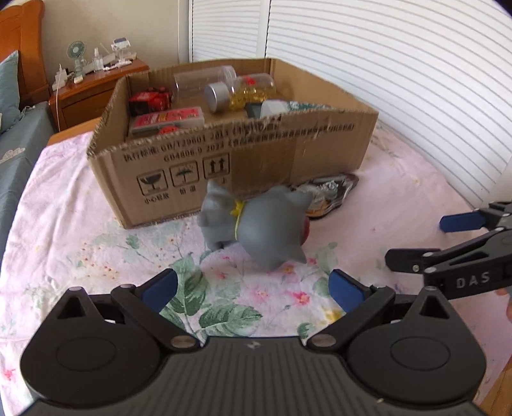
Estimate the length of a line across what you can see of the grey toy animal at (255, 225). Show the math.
Physical size ≈ 7.3 cm
Endpoints: (198, 220), (309, 231)
Apparent size = √((309 - 198)² + (231 - 220)²) = 112 px
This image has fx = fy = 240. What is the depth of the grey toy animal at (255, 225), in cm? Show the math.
Distance = focal length · physical size / apparent size = 240 · 7.3 / 112 = 15.6 cm
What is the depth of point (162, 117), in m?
0.255
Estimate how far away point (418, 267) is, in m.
0.131
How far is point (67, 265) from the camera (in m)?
0.151
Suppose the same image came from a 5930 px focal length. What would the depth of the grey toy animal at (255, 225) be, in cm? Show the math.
Distance = focal length · physical size / apparent size = 5930 · 7.3 / 112 = 386.5 cm
